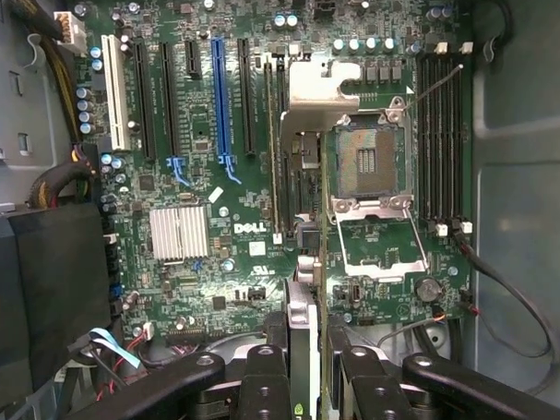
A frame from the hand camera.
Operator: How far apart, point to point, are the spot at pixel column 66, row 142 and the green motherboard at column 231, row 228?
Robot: 145 mm
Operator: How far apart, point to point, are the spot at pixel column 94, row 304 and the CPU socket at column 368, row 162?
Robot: 238 mm
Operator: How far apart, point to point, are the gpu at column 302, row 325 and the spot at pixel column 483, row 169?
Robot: 241 mm
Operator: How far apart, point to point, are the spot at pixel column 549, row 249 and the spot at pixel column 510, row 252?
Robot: 38 mm
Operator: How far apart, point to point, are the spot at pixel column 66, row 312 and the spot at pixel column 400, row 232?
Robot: 257 mm
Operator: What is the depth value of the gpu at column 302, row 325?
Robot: 130 mm
